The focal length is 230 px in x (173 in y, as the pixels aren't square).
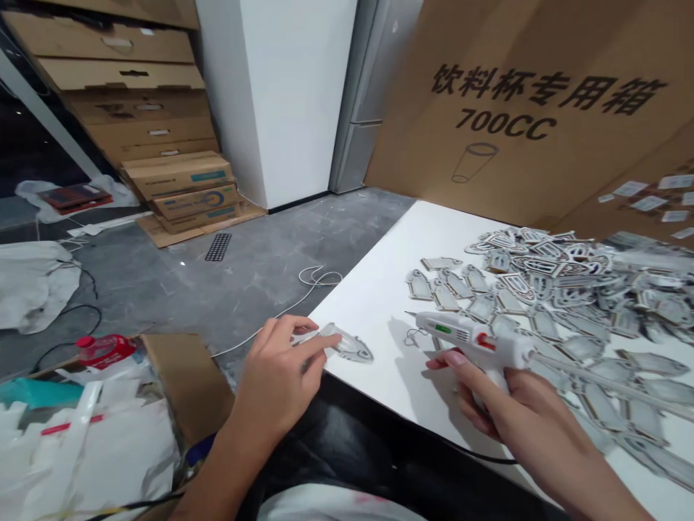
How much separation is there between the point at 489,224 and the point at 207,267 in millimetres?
1249

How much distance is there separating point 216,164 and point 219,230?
20.50 inches

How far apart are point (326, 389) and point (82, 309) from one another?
1.239m

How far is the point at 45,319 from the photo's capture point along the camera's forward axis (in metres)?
0.813

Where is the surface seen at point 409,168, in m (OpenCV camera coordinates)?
(0.153, -0.310, 0.615)

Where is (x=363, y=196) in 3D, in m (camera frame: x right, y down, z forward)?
(0.129, -0.758, 2.099)

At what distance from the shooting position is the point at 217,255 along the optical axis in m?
1.242

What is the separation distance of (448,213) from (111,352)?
967mm

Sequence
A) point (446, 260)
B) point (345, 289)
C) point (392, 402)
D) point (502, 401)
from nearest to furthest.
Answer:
1. point (502, 401)
2. point (392, 402)
3. point (345, 289)
4. point (446, 260)

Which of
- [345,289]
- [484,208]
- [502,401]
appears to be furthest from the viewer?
[484,208]

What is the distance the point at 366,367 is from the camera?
0.301 metres

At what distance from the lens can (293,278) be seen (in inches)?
47.51

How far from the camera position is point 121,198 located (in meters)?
1.184

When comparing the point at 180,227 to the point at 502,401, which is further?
the point at 180,227

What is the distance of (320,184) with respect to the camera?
1830 mm

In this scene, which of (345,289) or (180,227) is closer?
(345,289)

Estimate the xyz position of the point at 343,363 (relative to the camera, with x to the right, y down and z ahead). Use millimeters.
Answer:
(-6, 171, 297)

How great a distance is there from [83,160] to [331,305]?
73.09 inches

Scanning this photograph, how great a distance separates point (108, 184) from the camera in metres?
1.183

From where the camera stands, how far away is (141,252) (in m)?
1.181

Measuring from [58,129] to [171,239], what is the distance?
33.31 inches

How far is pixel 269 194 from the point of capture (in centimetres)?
152.7
